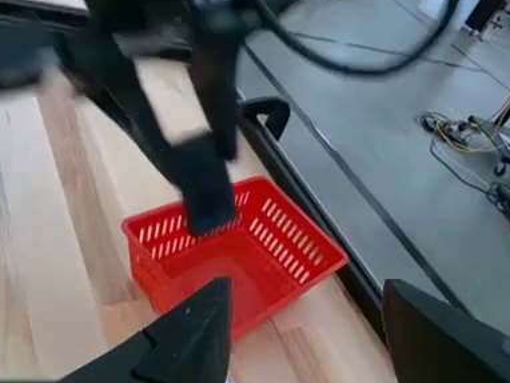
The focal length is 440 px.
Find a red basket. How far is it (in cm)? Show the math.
Location: (271, 251)
Edges: (150, 300), (293, 203)
Apparent size = √((293 - 150)² + (300 - 203)²) = 173 px
True size ≈ 15.0 cm
Distance = focal length × true size / apparent size = 440 × 15.0 / 173 = 38.2 cm
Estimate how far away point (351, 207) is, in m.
2.148
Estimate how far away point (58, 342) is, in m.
0.285
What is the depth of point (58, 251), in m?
0.333
